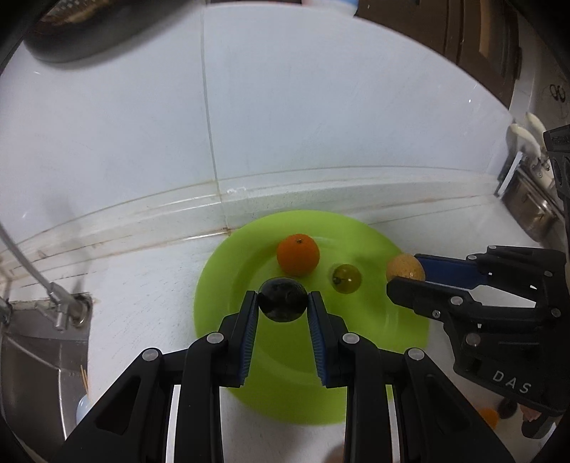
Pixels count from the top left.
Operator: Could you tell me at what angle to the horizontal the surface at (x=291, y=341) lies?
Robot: 2 deg.
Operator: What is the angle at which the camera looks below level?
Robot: 45 deg.
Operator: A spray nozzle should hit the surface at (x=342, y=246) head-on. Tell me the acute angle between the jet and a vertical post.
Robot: 22 deg.
